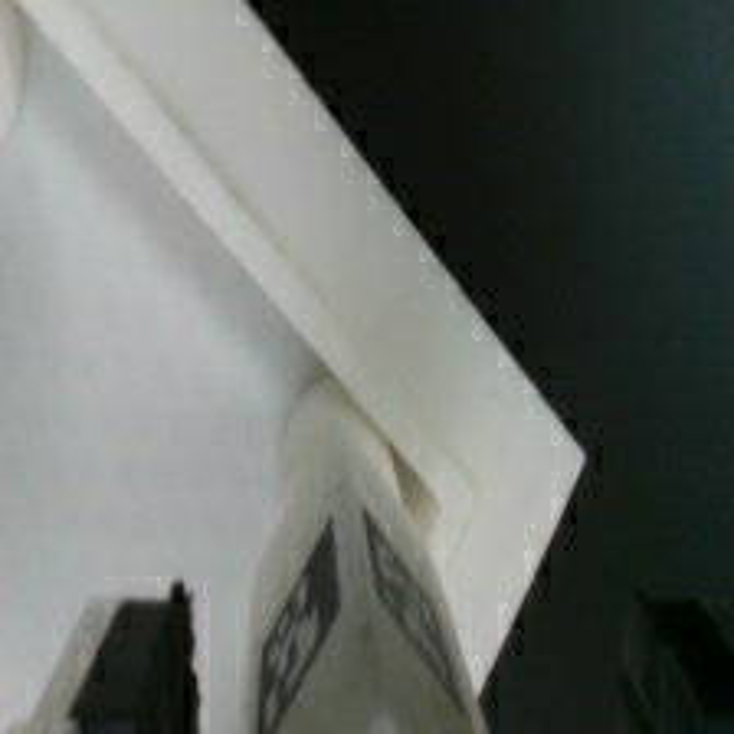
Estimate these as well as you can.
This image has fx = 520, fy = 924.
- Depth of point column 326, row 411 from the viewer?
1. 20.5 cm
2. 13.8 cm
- 2.
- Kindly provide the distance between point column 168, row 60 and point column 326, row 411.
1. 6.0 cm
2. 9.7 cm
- 1.
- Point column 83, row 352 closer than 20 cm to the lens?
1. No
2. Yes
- 2.
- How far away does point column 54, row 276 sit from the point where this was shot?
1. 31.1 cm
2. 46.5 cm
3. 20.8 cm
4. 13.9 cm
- 4.
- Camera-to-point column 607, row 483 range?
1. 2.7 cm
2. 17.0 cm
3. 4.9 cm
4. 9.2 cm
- 2.
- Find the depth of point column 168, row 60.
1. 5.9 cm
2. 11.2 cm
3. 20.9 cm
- 2.
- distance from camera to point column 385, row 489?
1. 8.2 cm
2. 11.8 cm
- 2.
